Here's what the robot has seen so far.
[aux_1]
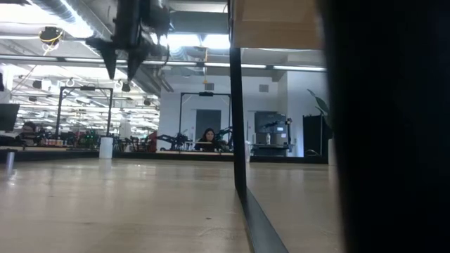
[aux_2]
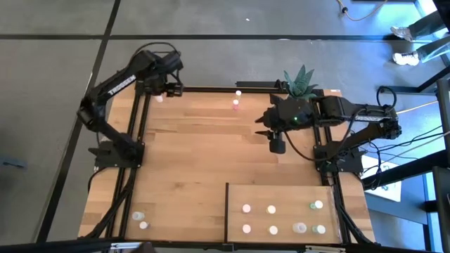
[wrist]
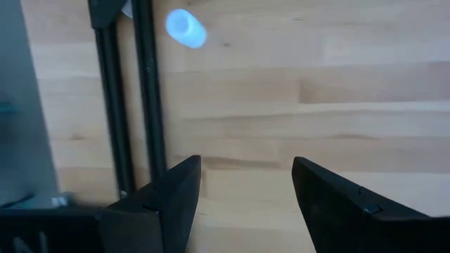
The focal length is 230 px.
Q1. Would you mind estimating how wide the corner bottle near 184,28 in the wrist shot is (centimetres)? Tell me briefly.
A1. Probably around 3.6 cm.

